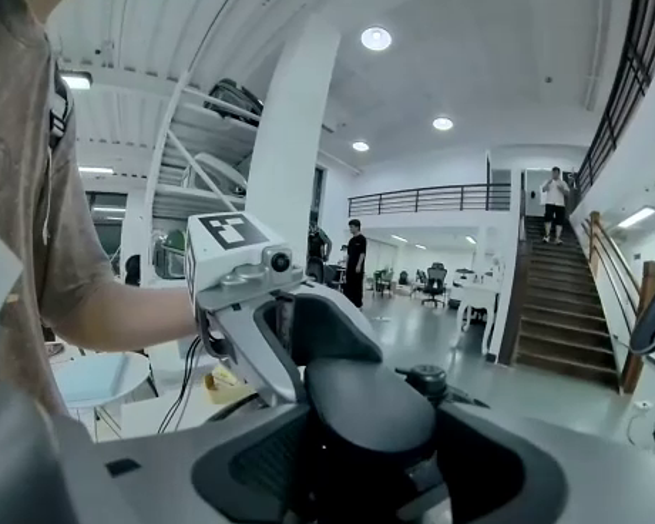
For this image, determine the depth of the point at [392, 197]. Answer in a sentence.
Seen from the camera, the point at [392, 197] lies at a depth of 7.1m.
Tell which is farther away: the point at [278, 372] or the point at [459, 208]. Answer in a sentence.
Checking the point at [278, 372] against the point at [459, 208], the farther from the camera turns out to be the point at [459, 208].
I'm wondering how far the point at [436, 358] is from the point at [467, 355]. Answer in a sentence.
As the crow flies, the point at [467, 355] to the point at [436, 358] is 0.4m.
